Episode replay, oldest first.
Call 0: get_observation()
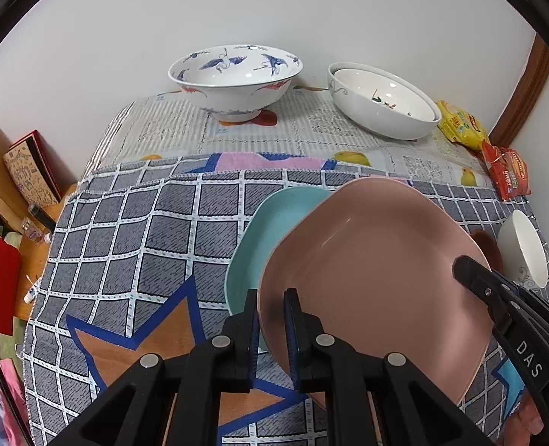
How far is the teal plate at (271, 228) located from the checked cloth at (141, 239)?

Around 11.4 cm.

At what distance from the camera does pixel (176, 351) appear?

Around 13.6 cm.

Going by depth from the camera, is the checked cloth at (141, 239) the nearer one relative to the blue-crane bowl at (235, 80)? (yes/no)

Yes.

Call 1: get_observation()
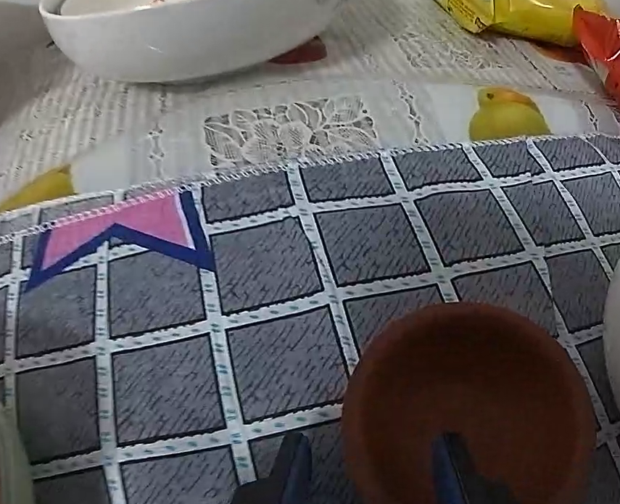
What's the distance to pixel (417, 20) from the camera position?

Around 30.0 cm.

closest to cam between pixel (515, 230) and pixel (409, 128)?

Pixel (515, 230).

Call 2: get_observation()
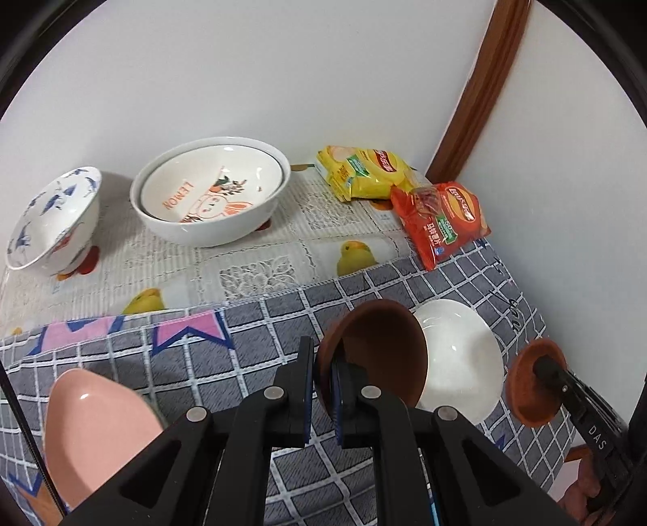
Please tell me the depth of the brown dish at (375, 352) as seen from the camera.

Around 13.6 cm.

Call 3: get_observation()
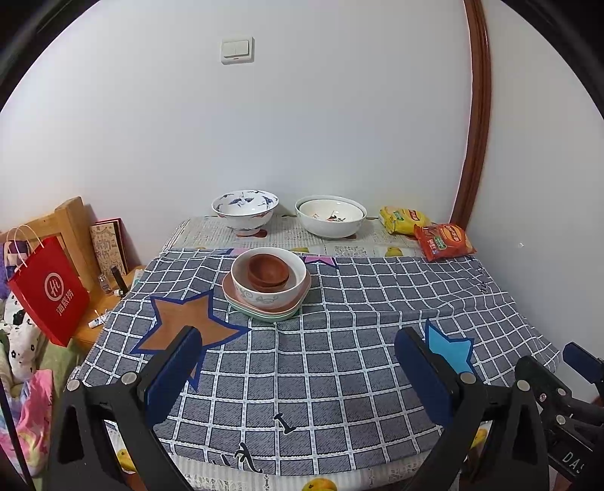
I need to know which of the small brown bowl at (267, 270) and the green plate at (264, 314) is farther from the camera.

The small brown bowl.

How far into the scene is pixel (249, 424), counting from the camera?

Around 23.2 cm.

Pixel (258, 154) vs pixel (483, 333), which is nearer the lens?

Pixel (483, 333).

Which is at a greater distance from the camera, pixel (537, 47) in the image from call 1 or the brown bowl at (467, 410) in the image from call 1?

Pixel (537, 47) in the image from call 1.

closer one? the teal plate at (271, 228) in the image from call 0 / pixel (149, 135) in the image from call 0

The teal plate at (271, 228) in the image from call 0.

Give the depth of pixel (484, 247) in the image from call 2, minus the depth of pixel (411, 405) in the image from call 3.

12.6 cm.

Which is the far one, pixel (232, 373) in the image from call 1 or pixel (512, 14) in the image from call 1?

Pixel (512, 14) in the image from call 1.

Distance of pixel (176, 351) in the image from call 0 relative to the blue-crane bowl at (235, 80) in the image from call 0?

Around 38.2 cm.

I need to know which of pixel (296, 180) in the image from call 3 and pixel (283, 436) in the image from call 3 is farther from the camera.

Pixel (296, 180) in the image from call 3.

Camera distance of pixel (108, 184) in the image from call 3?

Around 59.5 cm.

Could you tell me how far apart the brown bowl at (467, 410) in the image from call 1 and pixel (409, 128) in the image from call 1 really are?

Around 13.8 cm.

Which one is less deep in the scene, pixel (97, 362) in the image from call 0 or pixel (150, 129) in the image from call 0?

Pixel (97, 362) in the image from call 0.

